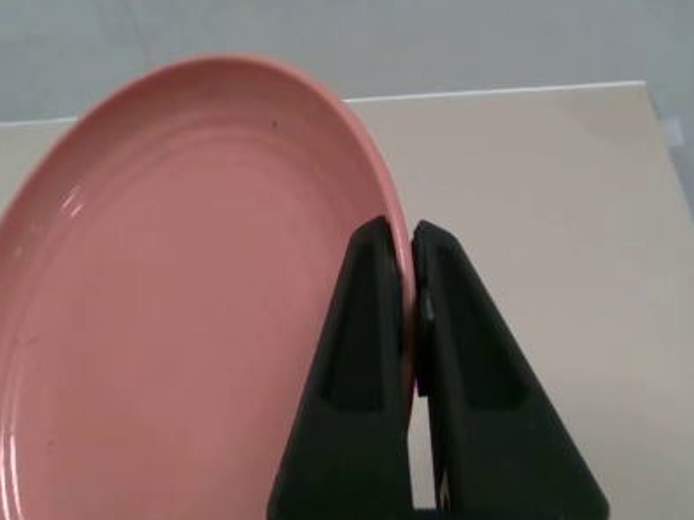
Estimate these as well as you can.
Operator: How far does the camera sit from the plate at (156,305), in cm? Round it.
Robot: 17
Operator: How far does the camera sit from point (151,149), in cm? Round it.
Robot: 18
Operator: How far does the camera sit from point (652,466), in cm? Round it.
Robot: 29
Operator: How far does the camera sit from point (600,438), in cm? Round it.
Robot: 30
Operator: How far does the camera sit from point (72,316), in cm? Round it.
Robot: 18
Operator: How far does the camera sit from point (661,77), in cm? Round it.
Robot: 62
